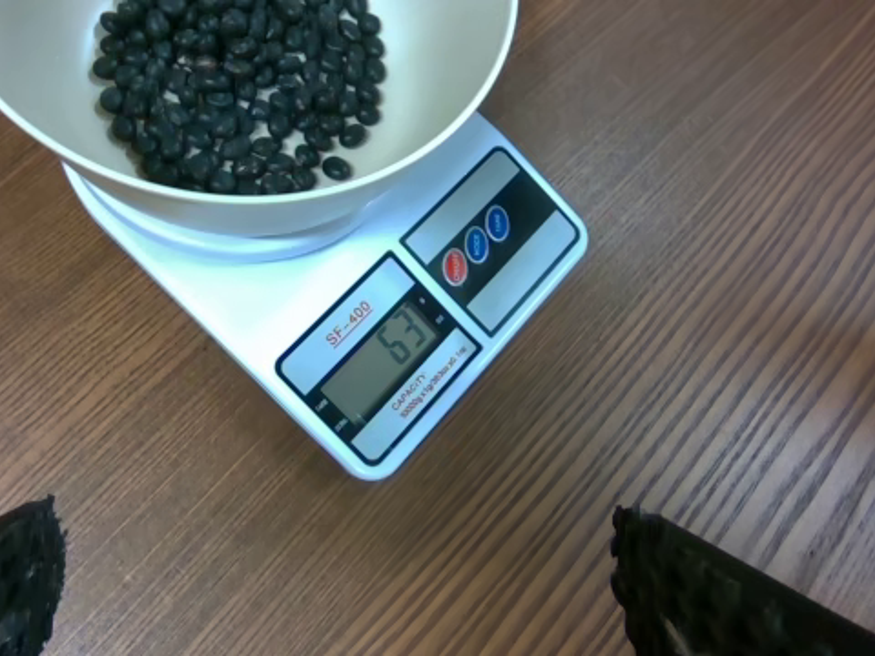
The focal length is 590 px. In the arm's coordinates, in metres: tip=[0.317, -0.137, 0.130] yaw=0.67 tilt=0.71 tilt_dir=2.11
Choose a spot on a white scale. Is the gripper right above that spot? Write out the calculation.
White scale: at (363, 310)
Spot straight below the gripper: (306, 503)
Error right in the image ≈ 0.020 m
Error up in the image ≈ 0.075 m
Image right, in the arm's axes = (cos(yaw), sin(yaw)) = (cos(0.67), sin(0.67)) = (0.784, 0.621)
Image up, in the arm's axes = (-sin(yaw), cos(yaw)) = (-0.621, 0.784)
Move = error right × image right + error up × image up = 0.020 × (0.784, 0.621) + 0.075 × (-0.621, 0.784) = (-0.031, 0.071) m
Goal = tip + move = (0.317, -0.137) + (-0.031, 0.071) = (0.286, -0.066) m
Distance to move = √((-0.031)² + 0.071²) = 0.077 m
Lined up (within 0.02 m)? 0.077 ≥ 0.02, so no
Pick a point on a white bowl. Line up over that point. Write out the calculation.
White bowl: at (24, 42)
Spot straight below the gripper: (306, 503)
Error right in the image ≈ -0.098 m
Error up in the image ≈ 0.144 m
Image right, in the arm's axes = (cos(yaw), sin(yaw)) = (cos(0.67), sin(0.67)) = (0.784, 0.621)
Image up, in the arm's axes = (-sin(yaw), cos(yaw)) = (-0.621, 0.784)
Move = error right × image right + error up × image up = -0.098 × (0.784, 0.621) + 0.144 × (-0.621, 0.784) = (-0.166, 0.052) m
Goal = tip + move = (0.317, -0.137) + (-0.166, 0.052) = (0.151, -0.085) m
Distance to move = √((-0.166)² + 0.052²) = 0.174 m
Lined up before moving (within 0.02 m)? 0.174 ≥ 0.02, so no
